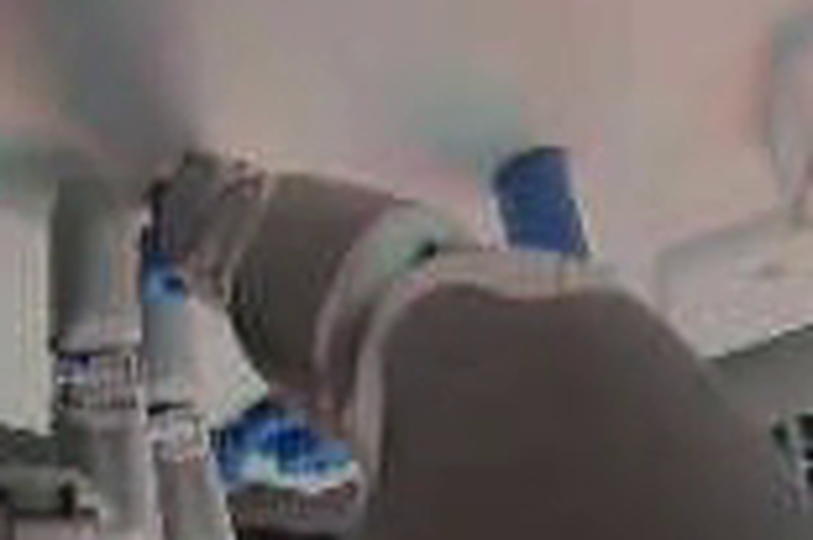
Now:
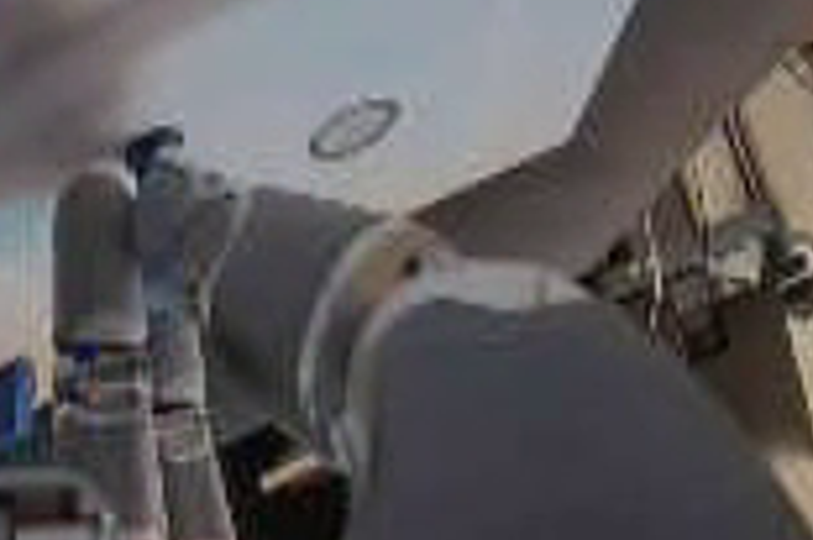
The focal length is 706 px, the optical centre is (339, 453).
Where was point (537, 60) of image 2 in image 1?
out of view
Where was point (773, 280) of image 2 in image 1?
out of view
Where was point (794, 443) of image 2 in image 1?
out of view
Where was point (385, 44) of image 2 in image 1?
out of view
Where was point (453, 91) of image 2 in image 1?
out of view
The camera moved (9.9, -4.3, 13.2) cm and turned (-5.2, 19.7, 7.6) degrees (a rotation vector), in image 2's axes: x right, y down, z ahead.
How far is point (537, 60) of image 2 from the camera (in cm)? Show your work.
Same point in image 1: out of view, so can't triangulate
Depth by eye ≈ 17.9 cm
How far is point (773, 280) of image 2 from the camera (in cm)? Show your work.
Same point in image 1: out of view, so can't triangulate
Depth by eye ≈ 138.9 cm
